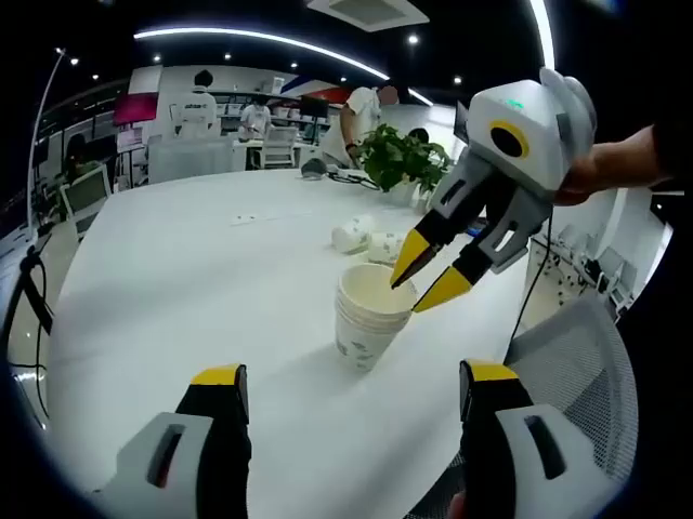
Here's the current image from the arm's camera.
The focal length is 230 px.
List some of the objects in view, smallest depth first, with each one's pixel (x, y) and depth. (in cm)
- white paper cup: [369, 314]; 18.3 cm
- white paper cup: [384, 248]; 43.5 cm
- white paper cup: [352, 236]; 45.0 cm
- green potted plant: [391, 159]; 72.9 cm
- black computer monitor: [461, 112]; 166.2 cm
- gray mesh chair: [276, 150]; 268.3 cm
- black computer monitor: [315, 107]; 336.0 cm

